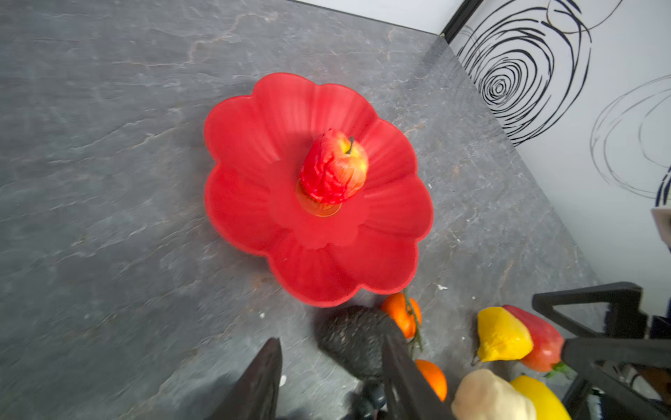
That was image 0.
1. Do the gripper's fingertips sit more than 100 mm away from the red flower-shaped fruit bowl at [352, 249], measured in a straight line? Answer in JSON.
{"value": true}
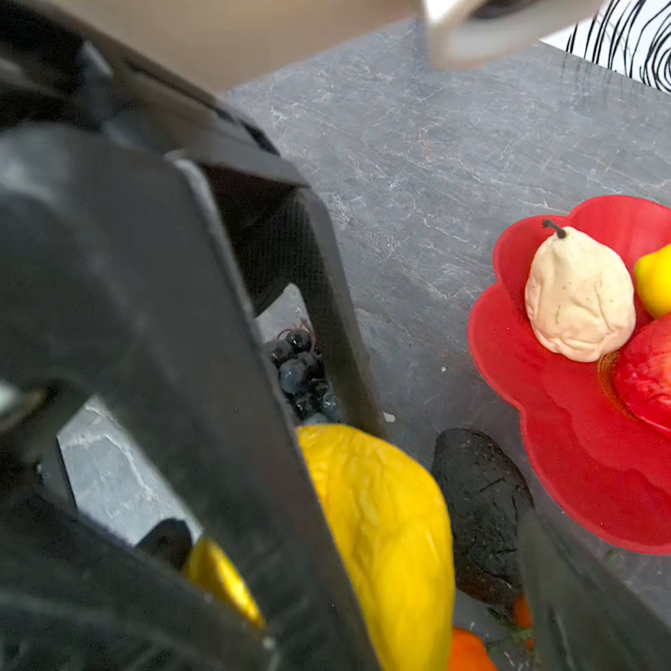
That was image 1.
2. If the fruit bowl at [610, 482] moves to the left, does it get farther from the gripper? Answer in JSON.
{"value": false}
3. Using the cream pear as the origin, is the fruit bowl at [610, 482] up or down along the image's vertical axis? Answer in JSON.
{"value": "down"}
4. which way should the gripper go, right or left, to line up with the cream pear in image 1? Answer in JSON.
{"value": "right"}
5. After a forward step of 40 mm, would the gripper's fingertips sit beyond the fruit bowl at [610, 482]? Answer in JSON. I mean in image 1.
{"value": false}
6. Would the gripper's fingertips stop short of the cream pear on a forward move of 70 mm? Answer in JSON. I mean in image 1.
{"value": true}
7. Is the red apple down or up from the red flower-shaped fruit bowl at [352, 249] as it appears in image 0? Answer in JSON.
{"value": "up"}
